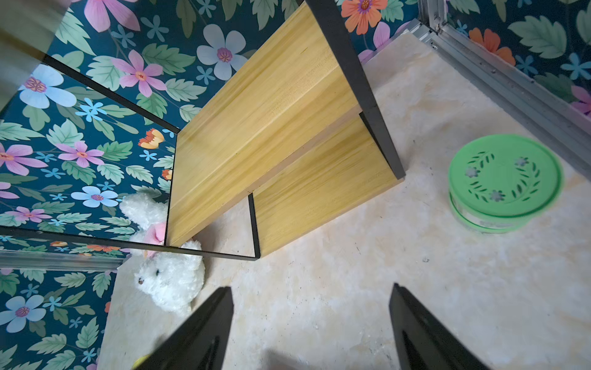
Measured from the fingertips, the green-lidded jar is eighteen centimetres away.
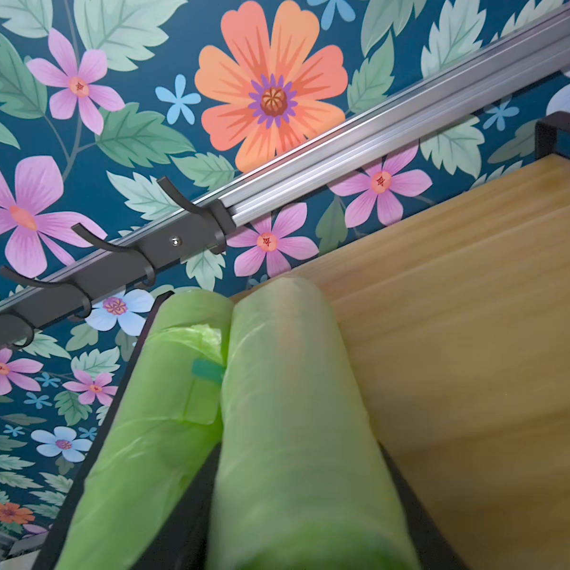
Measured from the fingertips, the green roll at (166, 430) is five centimetres away.
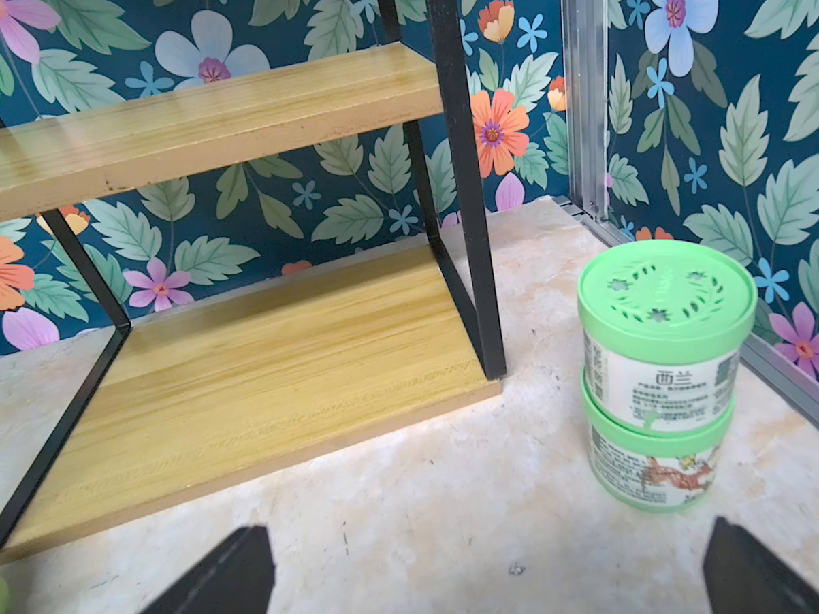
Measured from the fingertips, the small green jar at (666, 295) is thirteen centimetres away.
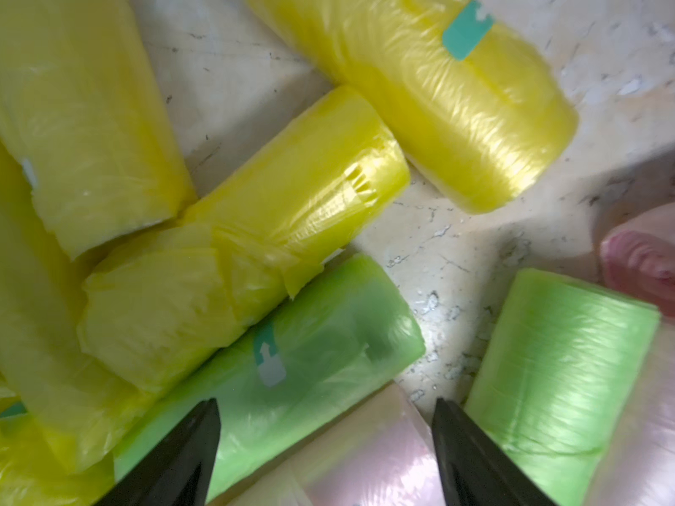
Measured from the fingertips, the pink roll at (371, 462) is four centimetres away.
